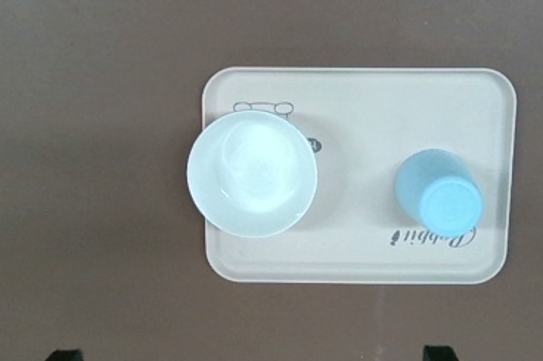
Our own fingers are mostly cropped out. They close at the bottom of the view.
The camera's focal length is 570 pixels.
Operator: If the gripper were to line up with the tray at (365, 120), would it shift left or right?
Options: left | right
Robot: right
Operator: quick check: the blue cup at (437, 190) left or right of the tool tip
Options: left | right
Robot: right
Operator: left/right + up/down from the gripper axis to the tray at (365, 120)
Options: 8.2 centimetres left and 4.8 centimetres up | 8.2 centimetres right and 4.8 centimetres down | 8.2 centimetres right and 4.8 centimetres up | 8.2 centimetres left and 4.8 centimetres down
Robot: 8.2 centimetres right and 4.8 centimetres up
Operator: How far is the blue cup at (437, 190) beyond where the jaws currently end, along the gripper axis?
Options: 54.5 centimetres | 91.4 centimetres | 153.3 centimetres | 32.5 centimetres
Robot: 32.5 centimetres
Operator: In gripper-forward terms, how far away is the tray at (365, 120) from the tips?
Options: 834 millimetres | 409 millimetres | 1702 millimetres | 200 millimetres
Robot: 409 millimetres
